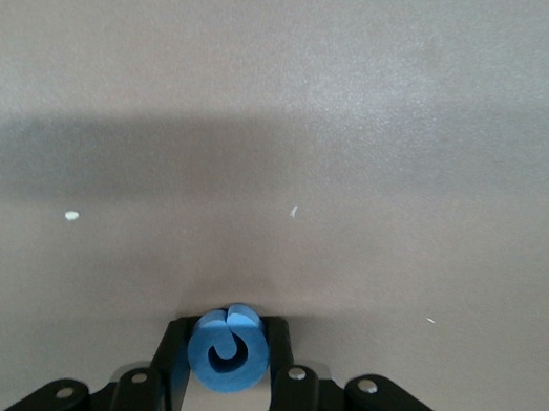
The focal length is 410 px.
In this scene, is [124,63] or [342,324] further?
[342,324]

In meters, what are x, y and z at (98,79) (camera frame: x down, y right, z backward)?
(-0.044, -0.062, -0.137)

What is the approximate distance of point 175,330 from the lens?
14.7cm

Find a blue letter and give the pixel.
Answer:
(227, 347)

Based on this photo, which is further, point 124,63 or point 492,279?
point 492,279

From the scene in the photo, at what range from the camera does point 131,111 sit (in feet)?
0.460

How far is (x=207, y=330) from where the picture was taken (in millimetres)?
143

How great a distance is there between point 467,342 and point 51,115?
179mm

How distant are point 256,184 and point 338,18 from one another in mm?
64

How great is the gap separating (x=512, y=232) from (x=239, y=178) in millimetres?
104

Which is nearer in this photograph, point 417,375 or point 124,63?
point 124,63

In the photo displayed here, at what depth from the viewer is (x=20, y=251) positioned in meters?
0.147

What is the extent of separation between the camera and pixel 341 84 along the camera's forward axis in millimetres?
142

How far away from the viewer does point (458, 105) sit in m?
0.146

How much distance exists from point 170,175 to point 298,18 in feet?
0.232

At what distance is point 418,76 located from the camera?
0.143m

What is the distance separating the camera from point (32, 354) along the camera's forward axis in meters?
0.155

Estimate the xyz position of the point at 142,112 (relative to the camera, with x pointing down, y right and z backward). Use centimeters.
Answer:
(-3.3, -4.7, -14.0)
